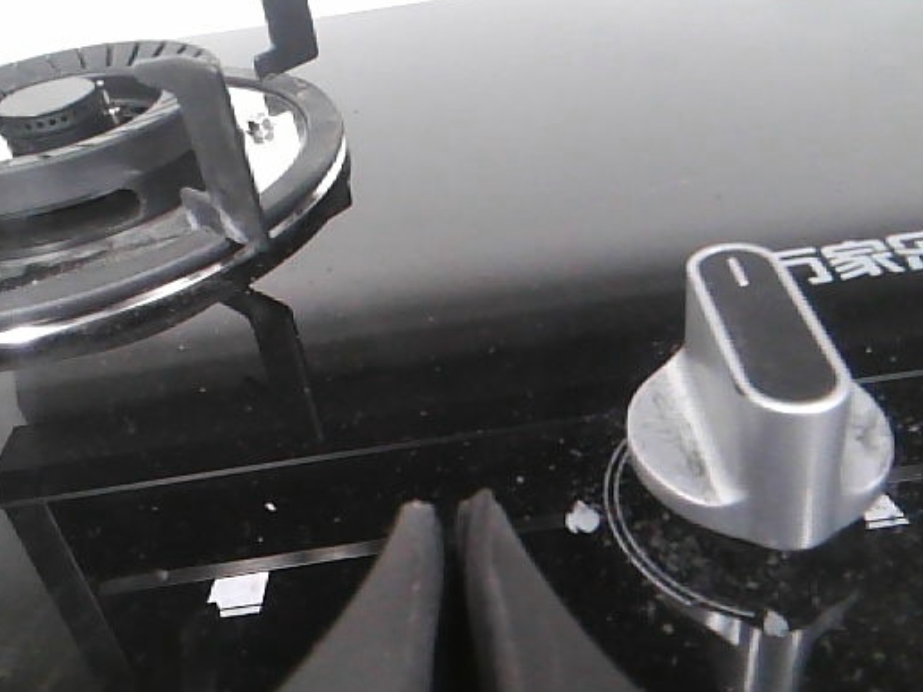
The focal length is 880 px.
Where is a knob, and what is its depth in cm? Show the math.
Position in the image: (762, 396)
Endpoints: (685, 332), (827, 541)
Span in the image = sqrt((827 - 685)^2 + (541 - 332)^2) = 253 px
Actual span ≈ 4.0 cm
Distance = focal length * actual span / span in the image = 880 * 4.0 / 253 = 13.9 cm
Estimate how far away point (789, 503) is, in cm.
13.4
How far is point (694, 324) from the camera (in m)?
0.151
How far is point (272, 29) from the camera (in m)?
0.343
